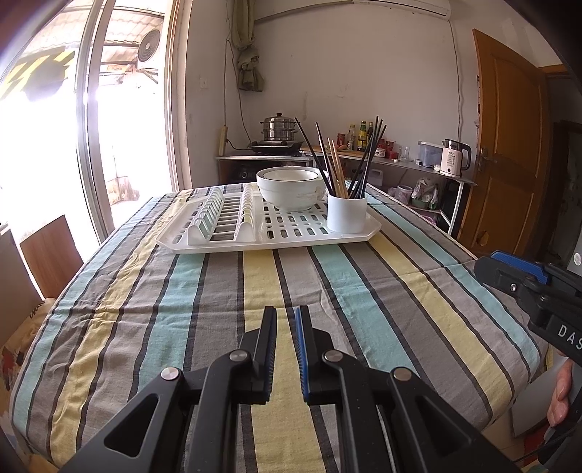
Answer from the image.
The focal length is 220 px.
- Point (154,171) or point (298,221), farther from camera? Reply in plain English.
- Depth comparison of point (154,171) and point (298,221): the farther is point (154,171).
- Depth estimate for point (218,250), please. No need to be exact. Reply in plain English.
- Point (218,250) sits 32 centimetres from the camera.
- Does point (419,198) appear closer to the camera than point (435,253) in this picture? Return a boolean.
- False
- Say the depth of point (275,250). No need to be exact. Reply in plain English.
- The distance from the camera to point (275,250) comes out to 34 centimetres.
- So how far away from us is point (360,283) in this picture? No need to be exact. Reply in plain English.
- The distance from the camera to point (360,283) is 27 centimetres.
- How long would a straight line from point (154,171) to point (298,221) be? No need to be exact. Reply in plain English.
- distance from point (154,171) to point (298,221) is roughly 195 centimetres
